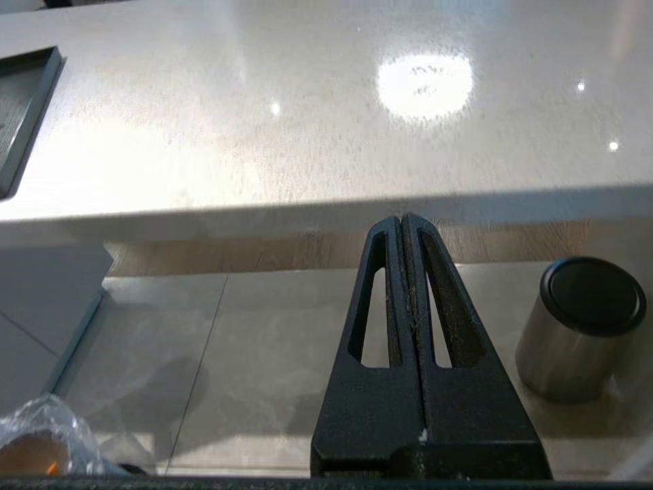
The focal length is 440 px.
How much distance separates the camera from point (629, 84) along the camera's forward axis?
16.19 inches

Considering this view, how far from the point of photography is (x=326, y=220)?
1.259 feet

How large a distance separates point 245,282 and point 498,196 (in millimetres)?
1148

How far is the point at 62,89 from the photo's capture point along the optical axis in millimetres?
629

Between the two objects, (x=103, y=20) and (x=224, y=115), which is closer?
(x=224, y=115)

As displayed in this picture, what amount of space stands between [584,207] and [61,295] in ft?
4.241

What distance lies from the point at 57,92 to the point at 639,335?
1143 mm

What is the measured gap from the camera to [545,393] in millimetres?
979

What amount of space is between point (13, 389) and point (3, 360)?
8.0 cm

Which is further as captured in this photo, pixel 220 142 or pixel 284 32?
pixel 284 32

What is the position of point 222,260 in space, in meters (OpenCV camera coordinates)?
(-0.340, 0.051, 1.499)

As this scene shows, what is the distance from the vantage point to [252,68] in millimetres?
579

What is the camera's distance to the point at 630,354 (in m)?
0.919

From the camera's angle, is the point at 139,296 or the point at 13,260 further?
the point at 139,296

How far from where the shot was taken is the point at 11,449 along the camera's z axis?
88.7 centimetres

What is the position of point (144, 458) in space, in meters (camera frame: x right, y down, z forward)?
(-0.436, 0.517, 1.099)

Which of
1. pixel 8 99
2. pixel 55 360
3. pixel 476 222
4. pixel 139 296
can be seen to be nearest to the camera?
pixel 476 222

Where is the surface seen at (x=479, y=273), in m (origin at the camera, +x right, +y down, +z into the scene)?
(0.460, 0.086, 1.267)

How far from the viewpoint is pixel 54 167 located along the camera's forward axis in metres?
0.490

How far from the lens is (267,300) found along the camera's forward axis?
134.9cm

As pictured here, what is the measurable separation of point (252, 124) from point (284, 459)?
83.3 cm

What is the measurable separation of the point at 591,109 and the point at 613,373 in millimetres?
860

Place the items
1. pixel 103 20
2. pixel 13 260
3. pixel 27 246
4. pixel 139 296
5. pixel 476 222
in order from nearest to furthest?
pixel 476 222 → pixel 27 246 → pixel 103 20 → pixel 13 260 → pixel 139 296
